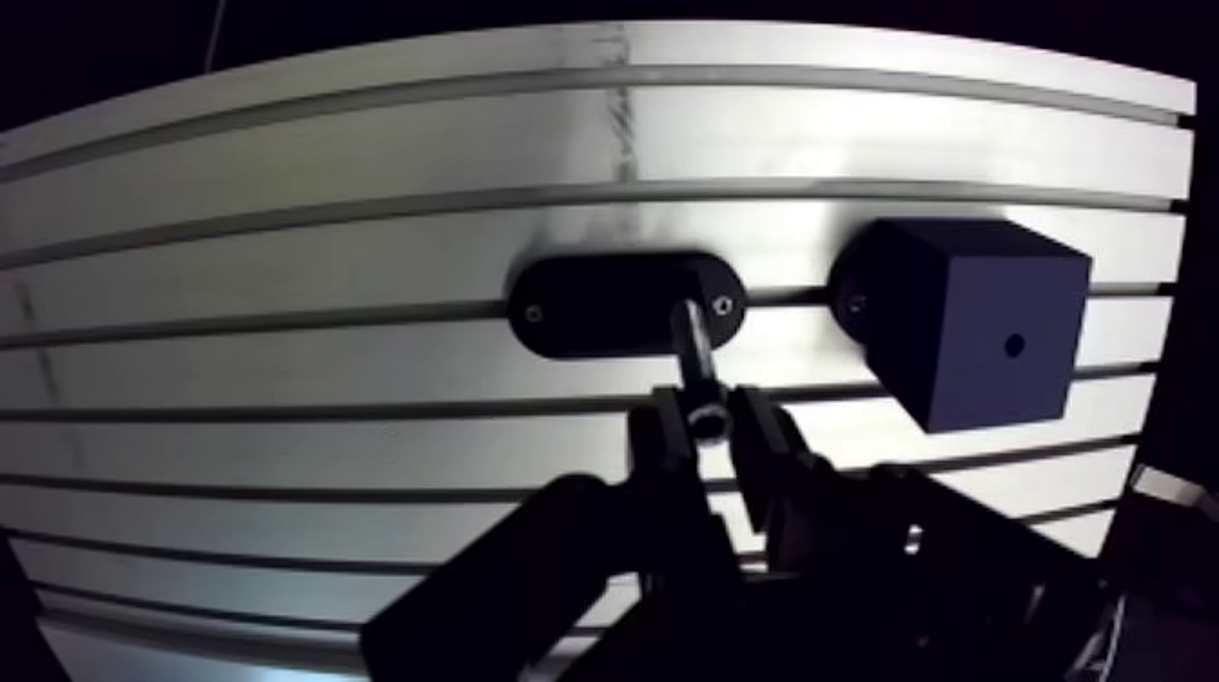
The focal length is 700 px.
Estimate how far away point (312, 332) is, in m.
0.317
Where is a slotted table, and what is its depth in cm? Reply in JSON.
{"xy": [327, 218], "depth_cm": 30.4}
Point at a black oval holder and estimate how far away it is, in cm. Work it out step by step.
Position in the image: (617, 303)
Opposite edges: (504, 309), (747, 299)
Apparent size = √((747 − 504)² + (309 − 299)²) = 243 px
Actual size ≈ 10.6 cm
Distance = focal length × actual size / apparent size = 700 × 10.6 / 243 = 30.5 cm
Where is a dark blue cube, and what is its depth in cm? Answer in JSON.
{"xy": [971, 318], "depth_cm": 23.7}
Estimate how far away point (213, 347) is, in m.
0.320
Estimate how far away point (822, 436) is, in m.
0.335
